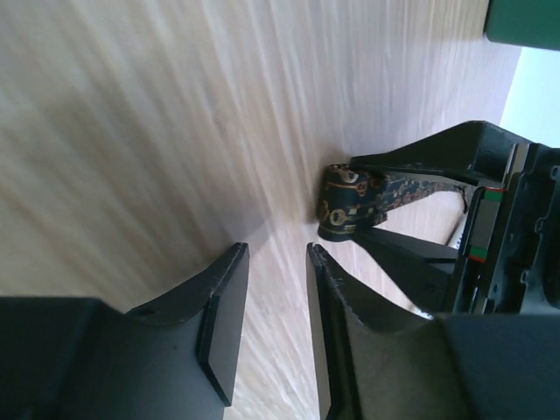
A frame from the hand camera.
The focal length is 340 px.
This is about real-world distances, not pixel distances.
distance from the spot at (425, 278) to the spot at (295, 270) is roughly 7 centimetres
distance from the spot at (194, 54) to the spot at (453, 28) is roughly 25 centimetres
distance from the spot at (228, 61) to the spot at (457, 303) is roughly 13 centimetres
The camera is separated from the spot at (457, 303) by 14 centimetres.
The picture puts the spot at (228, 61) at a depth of 11 centimetres.
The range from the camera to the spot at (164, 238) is 12 centimetres.
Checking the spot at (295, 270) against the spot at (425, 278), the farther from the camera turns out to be the spot at (295, 270).
